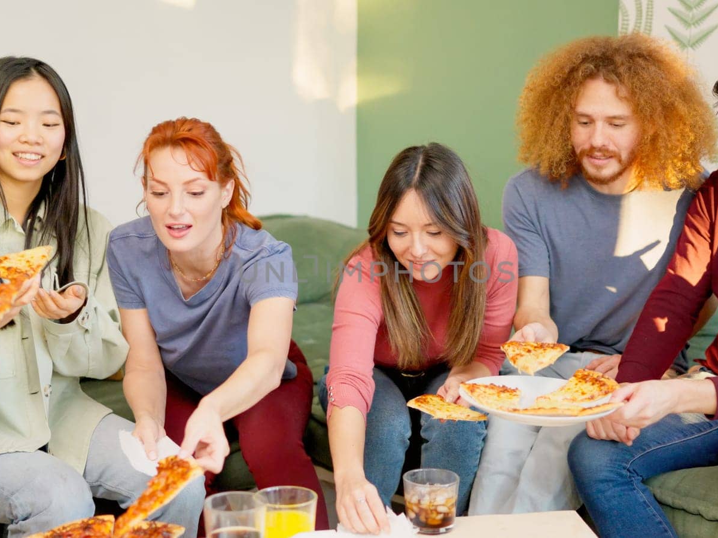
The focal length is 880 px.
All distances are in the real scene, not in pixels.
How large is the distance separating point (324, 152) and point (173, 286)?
205 centimetres

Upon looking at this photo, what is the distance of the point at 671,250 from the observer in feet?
7.94

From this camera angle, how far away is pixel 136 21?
10.6ft

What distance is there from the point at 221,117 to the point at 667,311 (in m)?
2.08

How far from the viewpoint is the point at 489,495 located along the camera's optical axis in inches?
84.0

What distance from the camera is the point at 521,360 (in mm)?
1863

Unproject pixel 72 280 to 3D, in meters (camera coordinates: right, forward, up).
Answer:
(-0.67, 2.08, -0.03)

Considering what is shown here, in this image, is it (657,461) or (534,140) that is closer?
(657,461)

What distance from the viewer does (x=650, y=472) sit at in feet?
6.44

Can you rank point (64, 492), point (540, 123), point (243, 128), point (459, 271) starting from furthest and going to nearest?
point (243, 128), point (540, 123), point (459, 271), point (64, 492)

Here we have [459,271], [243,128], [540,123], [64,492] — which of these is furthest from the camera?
[243,128]

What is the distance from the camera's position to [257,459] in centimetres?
212

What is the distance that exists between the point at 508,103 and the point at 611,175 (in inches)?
46.4

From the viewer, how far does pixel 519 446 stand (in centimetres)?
217

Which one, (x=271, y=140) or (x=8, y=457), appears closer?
(x=8, y=457)

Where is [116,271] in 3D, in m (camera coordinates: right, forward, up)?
(-0.59, 2.14, -0.01)

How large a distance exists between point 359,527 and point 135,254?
96 cm

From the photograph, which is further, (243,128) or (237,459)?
(243,128)

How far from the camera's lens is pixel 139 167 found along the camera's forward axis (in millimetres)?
3143

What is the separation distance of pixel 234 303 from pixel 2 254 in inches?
21.2

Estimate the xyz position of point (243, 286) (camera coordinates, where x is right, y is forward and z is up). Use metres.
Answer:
(-0.28, 2.11, -0.04)

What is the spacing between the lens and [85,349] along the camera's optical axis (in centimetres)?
198

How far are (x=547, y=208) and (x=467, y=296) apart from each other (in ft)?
1.68
